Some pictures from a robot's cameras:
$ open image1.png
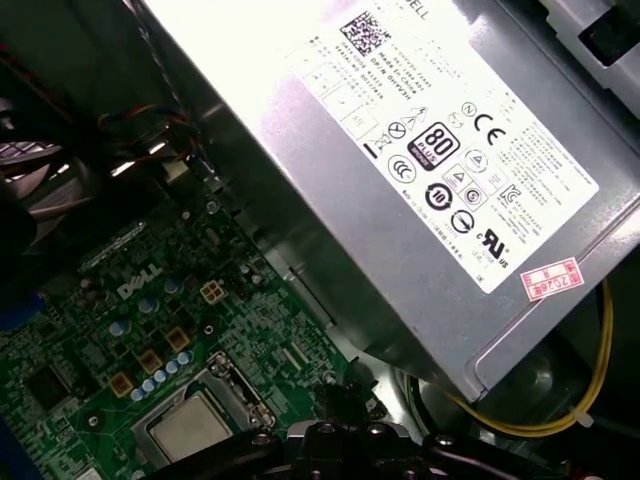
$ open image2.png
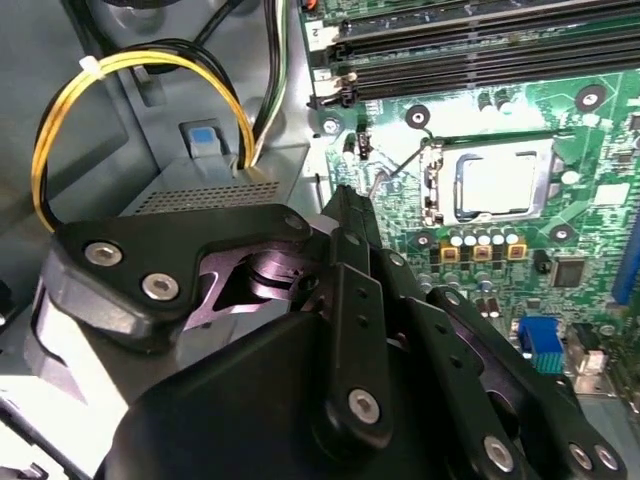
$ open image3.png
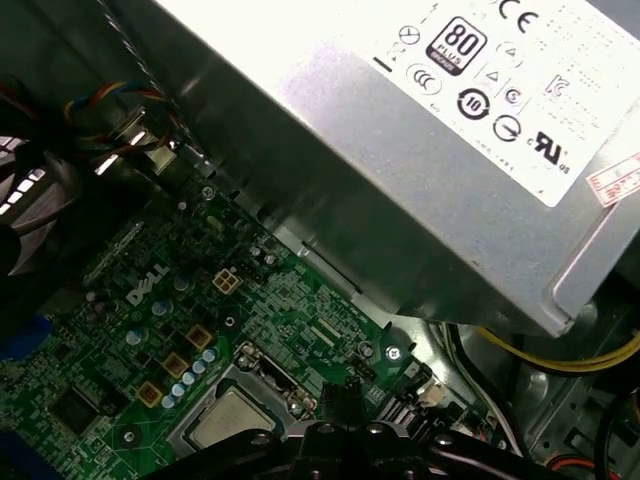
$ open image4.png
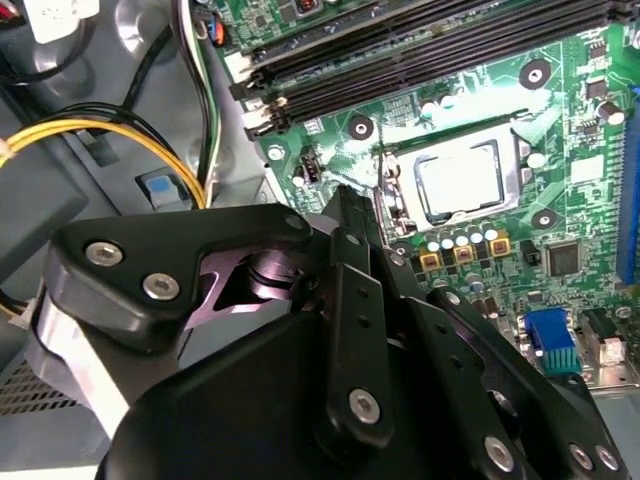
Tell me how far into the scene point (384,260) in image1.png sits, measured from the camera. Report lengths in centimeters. About 9.3 centimeters.
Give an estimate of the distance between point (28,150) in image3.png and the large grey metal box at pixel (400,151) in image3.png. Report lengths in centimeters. About 10.4 centimeters.
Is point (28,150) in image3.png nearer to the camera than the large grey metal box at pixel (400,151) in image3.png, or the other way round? The large grey metal box at pixel (400,151) in image3.png.
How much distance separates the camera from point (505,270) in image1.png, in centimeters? About 9.4 centimeters.
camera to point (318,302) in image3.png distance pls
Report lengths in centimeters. About 21.4 centimeters.
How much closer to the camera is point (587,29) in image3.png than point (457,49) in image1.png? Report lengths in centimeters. 2.1 centimeters.
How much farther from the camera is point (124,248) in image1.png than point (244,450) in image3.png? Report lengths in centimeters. 13.1 centimeters.
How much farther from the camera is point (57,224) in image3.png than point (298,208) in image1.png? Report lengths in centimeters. 4.3 centimeters.
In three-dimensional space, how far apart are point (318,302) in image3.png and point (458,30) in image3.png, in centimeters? About 15.5 centimeters.
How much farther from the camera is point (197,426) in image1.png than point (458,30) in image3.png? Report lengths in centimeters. 12.6 centimeters.
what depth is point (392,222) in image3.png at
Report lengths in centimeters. About 8.7 centimeters.
